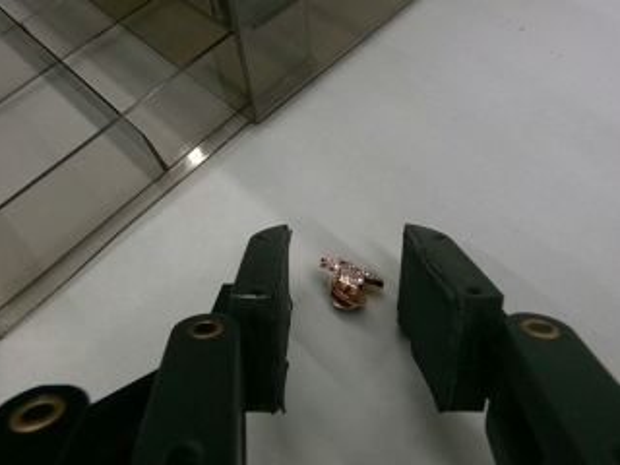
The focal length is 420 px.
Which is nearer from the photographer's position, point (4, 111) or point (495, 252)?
point (495, 252)

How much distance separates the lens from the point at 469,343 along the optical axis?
0.221 feet

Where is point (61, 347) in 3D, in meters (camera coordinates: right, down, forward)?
(-0.066, 0.030, 0.110)

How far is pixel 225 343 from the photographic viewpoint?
60mm

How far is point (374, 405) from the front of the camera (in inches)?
3.92

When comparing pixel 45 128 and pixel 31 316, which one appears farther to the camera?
pixel 45 128

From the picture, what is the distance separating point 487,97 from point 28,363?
15.8 cm

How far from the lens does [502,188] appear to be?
0.410 feet

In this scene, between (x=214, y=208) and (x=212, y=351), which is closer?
(x=212, y=351)

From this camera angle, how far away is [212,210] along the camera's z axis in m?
0.127

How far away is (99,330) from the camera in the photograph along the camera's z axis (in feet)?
0.366

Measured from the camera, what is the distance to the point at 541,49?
150mm

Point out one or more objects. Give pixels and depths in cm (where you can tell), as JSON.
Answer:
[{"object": "open drawer", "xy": [26, 183]}, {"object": "white table", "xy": [576, 117], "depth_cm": 13.6}, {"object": "small gold ring", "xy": [347, 283]}]

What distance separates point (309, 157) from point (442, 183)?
0.042 m

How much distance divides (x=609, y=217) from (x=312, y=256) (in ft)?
0.278

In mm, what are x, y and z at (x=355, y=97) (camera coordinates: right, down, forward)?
(16, -46, 145)

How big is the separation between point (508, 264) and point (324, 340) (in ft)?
0.177

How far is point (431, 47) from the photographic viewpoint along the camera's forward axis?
154 millimetres
